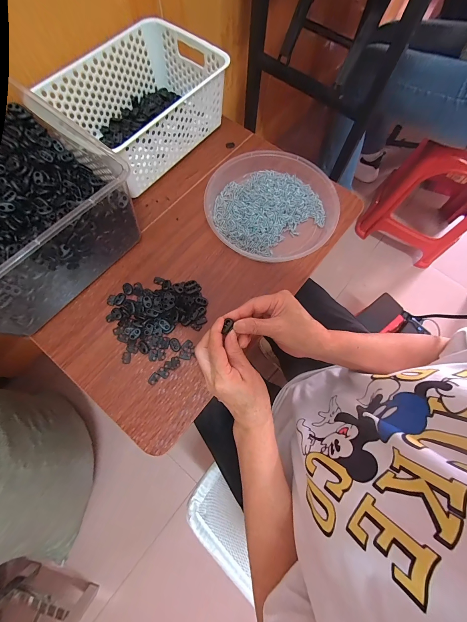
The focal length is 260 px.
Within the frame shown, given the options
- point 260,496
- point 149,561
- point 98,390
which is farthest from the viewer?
point 149,561

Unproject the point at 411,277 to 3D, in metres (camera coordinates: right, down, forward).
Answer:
(0.753, -0.142, 1.086)

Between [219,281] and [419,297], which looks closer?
[219,281]

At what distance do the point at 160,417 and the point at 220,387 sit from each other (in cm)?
14.3

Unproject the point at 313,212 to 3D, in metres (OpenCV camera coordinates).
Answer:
(0.151, -0.187, 0.486)

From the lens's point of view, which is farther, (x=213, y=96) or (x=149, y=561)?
(x=149, y=561)

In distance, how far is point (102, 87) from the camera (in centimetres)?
49.4

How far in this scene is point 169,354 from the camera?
0.397 meters

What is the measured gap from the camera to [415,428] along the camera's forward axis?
21.5 centimetres

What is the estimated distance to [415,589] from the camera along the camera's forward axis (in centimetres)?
14.5

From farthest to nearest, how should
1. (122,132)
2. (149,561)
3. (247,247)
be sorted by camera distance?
1. (149,561)
2. (122,132)
3. (247,247)

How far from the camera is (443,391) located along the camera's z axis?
218mm

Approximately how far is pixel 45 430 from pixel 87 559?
50.9 centimetres

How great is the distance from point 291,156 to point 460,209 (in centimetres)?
99.0

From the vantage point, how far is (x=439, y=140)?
0.708 metres

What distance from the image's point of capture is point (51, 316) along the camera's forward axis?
40.8 centimetres

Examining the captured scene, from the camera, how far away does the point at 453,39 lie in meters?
0.710

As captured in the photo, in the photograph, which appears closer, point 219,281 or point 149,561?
point 219,281

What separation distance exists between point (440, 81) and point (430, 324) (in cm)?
63.2

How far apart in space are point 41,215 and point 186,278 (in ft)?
0.751

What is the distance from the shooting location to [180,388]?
0.388 meters

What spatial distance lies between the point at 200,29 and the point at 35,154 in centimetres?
57.7

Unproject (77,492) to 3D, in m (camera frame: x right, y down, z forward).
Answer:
(-0.443, 0.514, 0.726)
